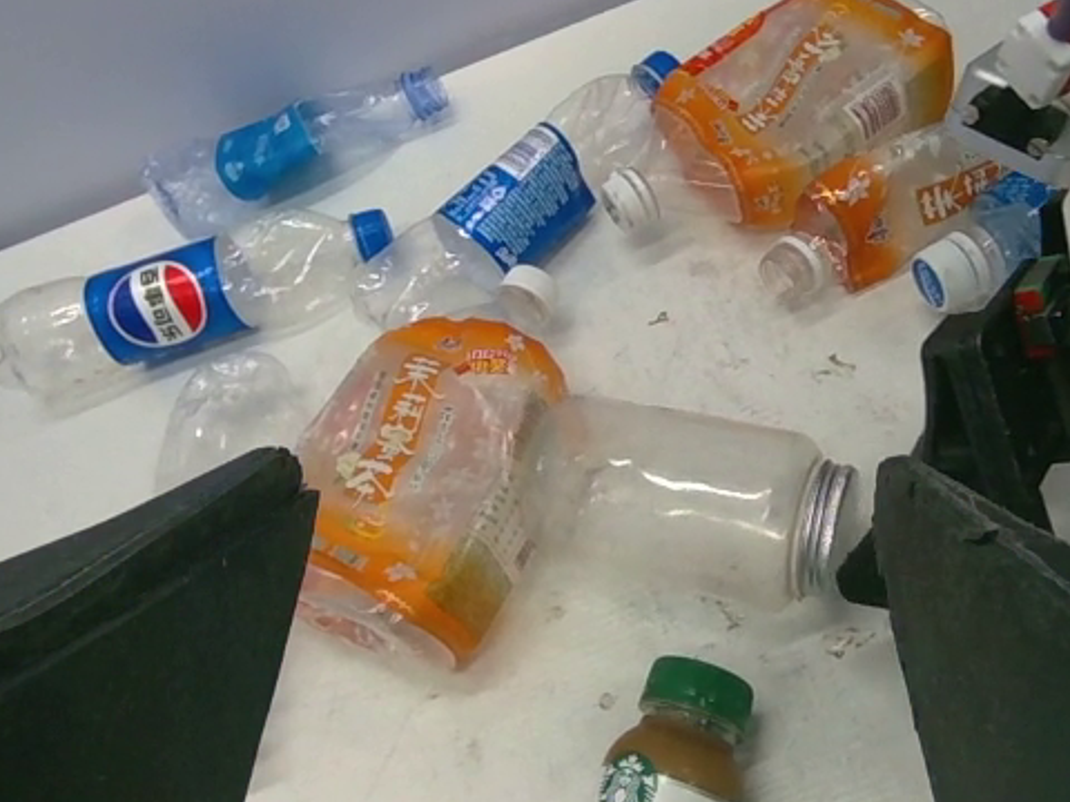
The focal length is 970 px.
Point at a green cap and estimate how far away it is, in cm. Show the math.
Position in the image: (685, 682)
Opposite edges: (647, 676), (751, 709)
Apparent size = √((751 - 647)² + (709 - 676)²) = 109 px
Real size ≈ 3.9 cm
Distance from the camera = focal length × real size / apparent size = 970 × 3.9 / 109 = 34.7 cm
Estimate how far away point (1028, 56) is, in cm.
25.0
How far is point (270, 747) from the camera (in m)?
0.415
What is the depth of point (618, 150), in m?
0.526
